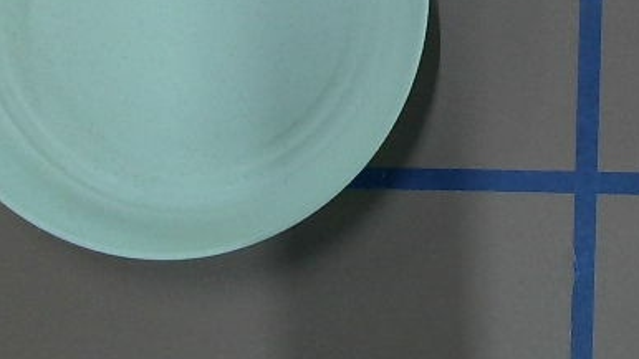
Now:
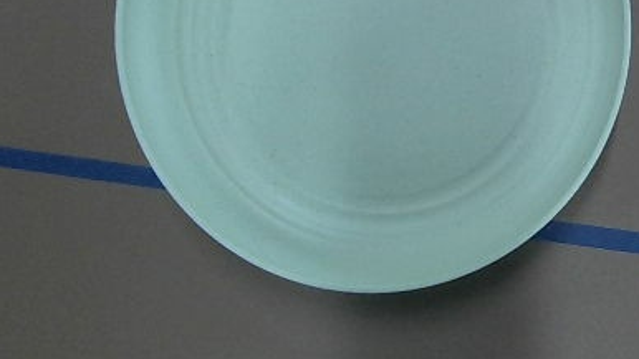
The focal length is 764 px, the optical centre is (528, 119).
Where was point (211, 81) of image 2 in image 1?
[15, 62]
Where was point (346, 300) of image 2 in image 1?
[187, 271]
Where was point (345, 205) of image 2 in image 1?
[170, 175]
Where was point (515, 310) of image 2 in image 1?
[359, 262]
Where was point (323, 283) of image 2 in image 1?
[145, 254]
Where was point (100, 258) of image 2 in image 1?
out of view
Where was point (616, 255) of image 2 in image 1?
[454, 195]
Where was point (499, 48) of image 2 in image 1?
out of view
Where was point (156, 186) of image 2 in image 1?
out of view
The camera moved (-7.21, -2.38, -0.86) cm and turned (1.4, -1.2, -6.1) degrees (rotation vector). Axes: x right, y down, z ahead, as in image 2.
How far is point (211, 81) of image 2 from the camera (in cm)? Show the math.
Match in image 1: (15, 62)
Lens distortion: small
Corrected for the turn = (15, 62) rotated by (-1.4, 1.2, 6.1) degrees = (47, 29)
Parallax in x = 47 - 211 = -164 px
Pixels from centre = 47 - 528 = -481 px
Depth = (focal length * move right - pixels from centre * move ahead) / parallax = (764 * (-7.21) - (-481) * (-0.86)) / (-164) = (-5508.44 - 413.66) / (-164) = -5922.1 / (-164) = 36.1 cm
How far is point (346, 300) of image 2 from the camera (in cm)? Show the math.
Match in image 1: (187, 271)
Lens distortion: small
Corrected for the turn = (187, 271) rotated by (-1.4, 1.2, 6.1) degrees = (189, 253)
Parallax in x = 189 - 346 = -157 px
Pixels from centre = 189 - 528 = -339 px
Depth = (focal length * move right - pixels from centre * move ahead) / parallax = (764 * (-7.21) - (-339) * (-0.86)) / (-157) = (-5508.44 - 291.54) / (-157) = -5799.98 / (-157) = 36.9 cm
